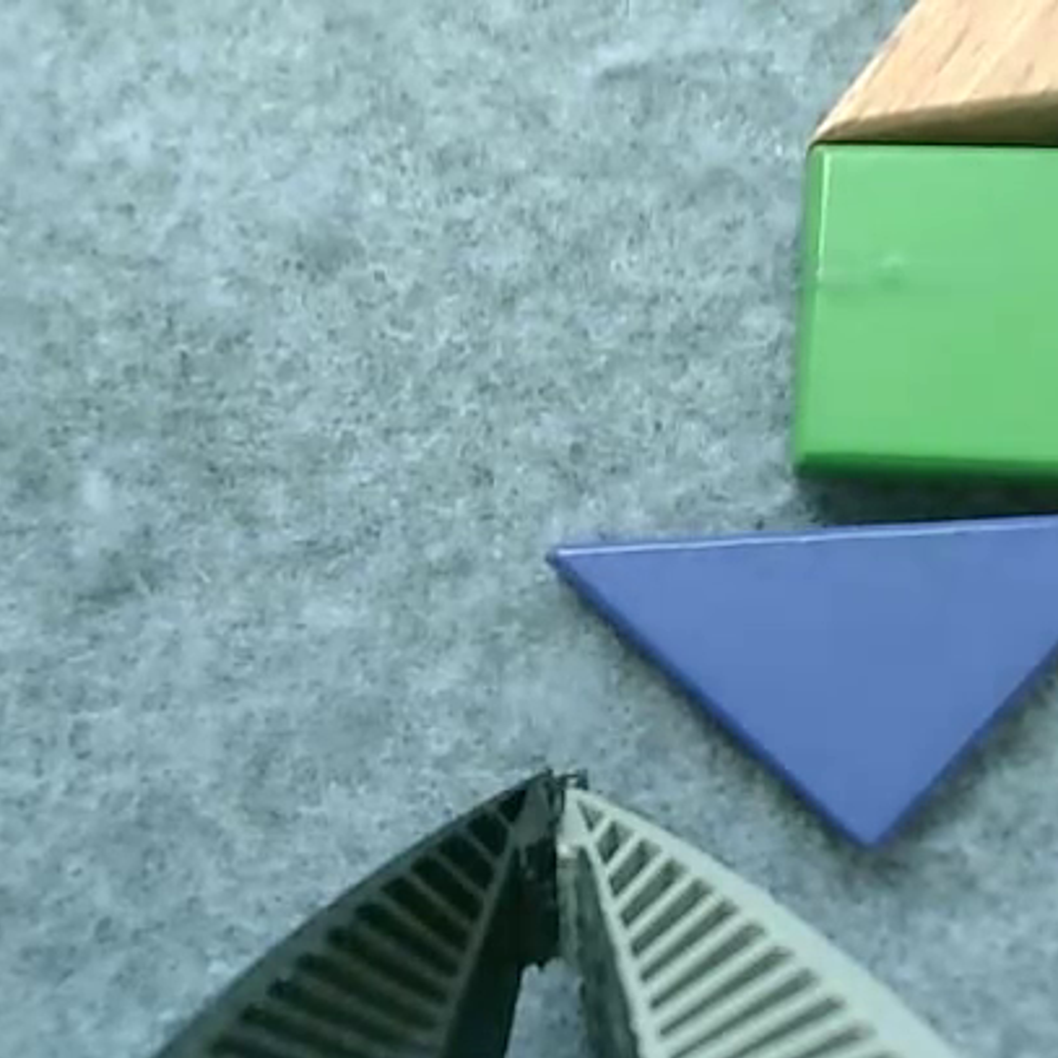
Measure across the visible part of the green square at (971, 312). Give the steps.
Physical size ≈ 3.3 cm
Edge pixels: (965, 477), (977, 150)
Size in the image = sqrt((977 - 965)^2 + (477 - 150)^2) = 327 px
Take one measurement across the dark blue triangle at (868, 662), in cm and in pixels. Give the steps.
Physical size ≈ 3.1 cm
Edge pixels: (860, 530), (880, 841)
Size in the image = sqrt((880 - 860)^2 + (841 - 530)^2) = 312 px
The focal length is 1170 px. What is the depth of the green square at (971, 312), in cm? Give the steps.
Distance from the camera = focal length * physical size / size in the image = 1170 * 3.3 / 327 = 11.8 cm
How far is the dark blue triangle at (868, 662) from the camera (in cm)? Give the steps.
Distance from the camera = focal length * physical size / size in the image = 1170 * 3.1 / 312 = 11.6 cm
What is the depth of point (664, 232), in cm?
13.0
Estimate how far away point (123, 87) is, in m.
0.135
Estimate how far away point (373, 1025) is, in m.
0.090
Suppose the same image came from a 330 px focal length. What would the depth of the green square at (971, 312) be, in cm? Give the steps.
Distance from the camera = focal length * physical size / size in the image = 330 * 3.3 / 327 = 3.3 cm
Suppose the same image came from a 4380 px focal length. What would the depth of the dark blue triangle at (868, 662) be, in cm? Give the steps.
Distance from the camera = focal length * physical size / size in the image = 4380 * 3.1 / 312 = 43.5 cm
